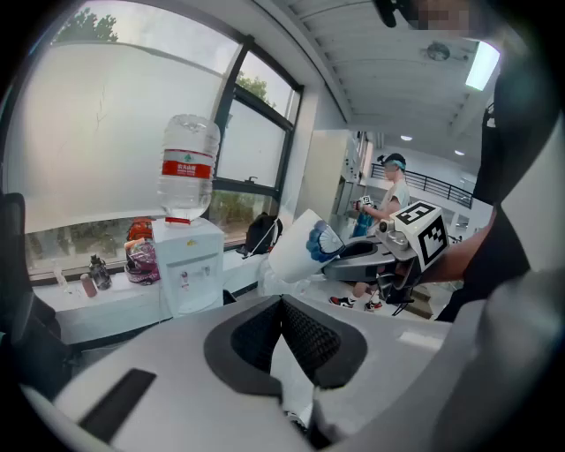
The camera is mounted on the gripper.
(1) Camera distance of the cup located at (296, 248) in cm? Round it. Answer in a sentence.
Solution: It's roughly 17 centimeters from the lens.
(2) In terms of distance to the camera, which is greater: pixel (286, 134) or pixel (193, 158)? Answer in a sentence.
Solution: Pixel (286, 134), it's more distant.
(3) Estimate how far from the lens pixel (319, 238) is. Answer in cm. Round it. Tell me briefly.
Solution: 16 centimeters from the camera.
